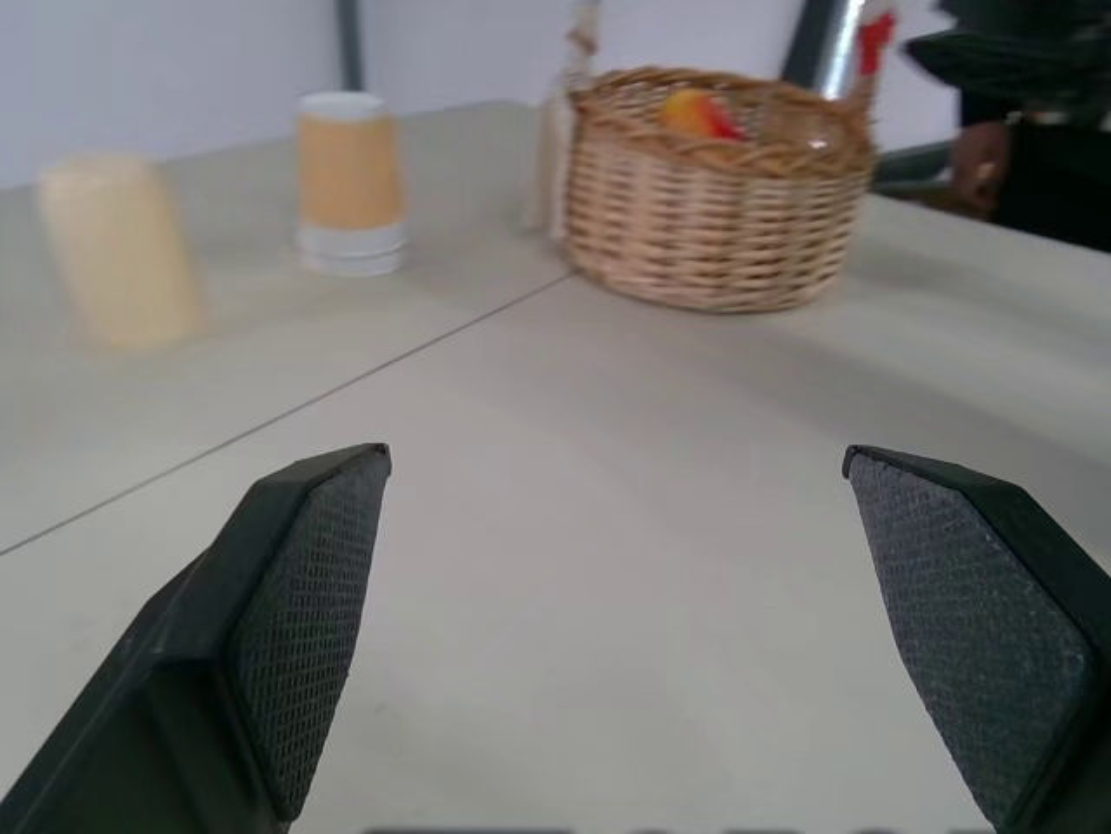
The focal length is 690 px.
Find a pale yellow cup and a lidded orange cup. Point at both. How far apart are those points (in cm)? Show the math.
Pale yellow cup: pixel (115, 249), depth ~ 33.8 cm
Lidded orange cup: pixel (349, 183), depth ~ 41.5 cm
Offset in the image plane ~ 11.1 cm
Depth offset = 41.5 - 33.8 = 7.7 cm
Total distance = sqrt(offset in the image plane**2 + depth offset**2) = sqrt(11.1**2 + 7.7**2) = 13.5 cm
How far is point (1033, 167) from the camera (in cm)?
73.8
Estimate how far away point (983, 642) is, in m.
0.071
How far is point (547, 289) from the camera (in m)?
0.461
